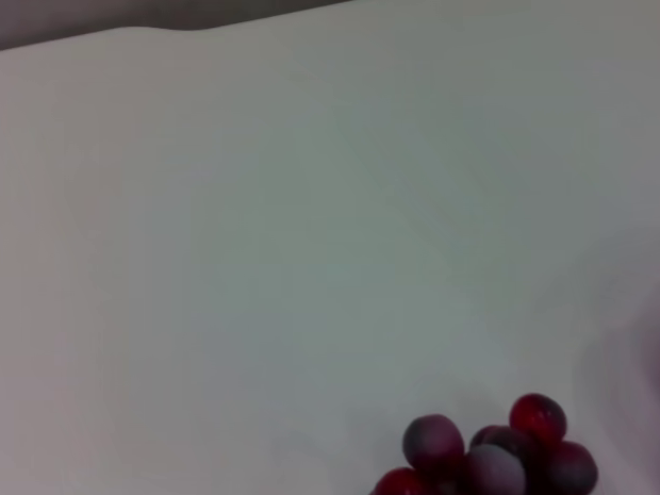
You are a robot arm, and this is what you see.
Find the depth of the point at column 346, row 30. -> 47.2 cm
Please tell me the depth of the point at column 461, row 70 as seen from the camera. -> 43.2 cm
From the viewpoint of this shot, is the point at column 21, row 359 under 20 cm away? -> no
